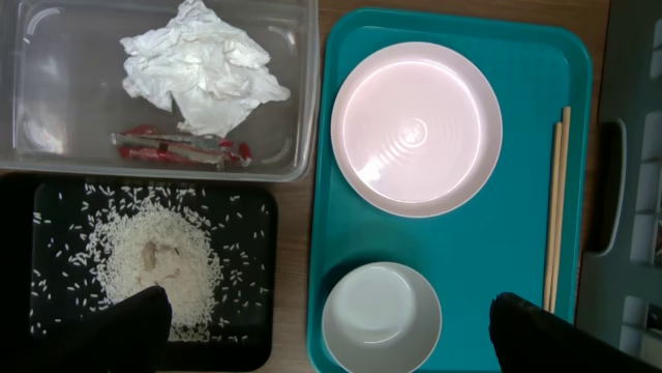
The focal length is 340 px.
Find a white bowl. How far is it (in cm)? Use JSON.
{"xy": [383, 309], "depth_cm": 37.6}
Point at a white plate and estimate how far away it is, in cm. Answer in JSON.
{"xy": [417, 131], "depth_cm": 37.7}
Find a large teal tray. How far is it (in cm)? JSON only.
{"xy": [474, 248], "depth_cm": 38.8}
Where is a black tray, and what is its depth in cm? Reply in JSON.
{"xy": [226, 353], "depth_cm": 36.6}
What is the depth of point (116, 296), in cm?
35.6
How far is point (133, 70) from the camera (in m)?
0.313
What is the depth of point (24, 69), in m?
0.342
